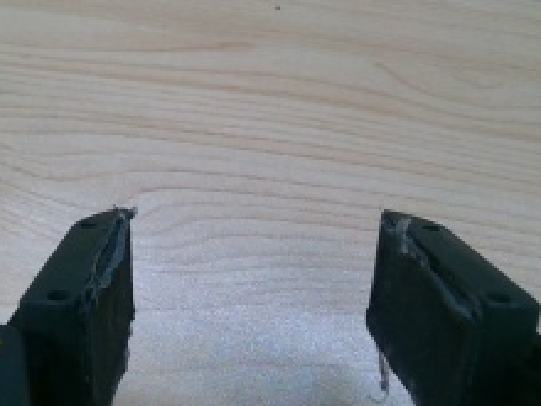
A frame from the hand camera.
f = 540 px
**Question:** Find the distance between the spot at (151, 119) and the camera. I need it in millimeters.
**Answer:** The spot at (151, 119) sits about 174 mm away.

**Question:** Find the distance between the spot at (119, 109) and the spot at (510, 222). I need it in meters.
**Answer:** I'd say 0.124 m.

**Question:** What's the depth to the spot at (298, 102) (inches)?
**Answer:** It's about 7.1 in away.

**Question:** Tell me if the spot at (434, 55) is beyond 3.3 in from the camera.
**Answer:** Yep.

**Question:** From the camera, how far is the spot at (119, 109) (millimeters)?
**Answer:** It's 176 mm away.

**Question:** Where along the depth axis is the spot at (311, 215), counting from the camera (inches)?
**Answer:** Roughly 6.1 in.

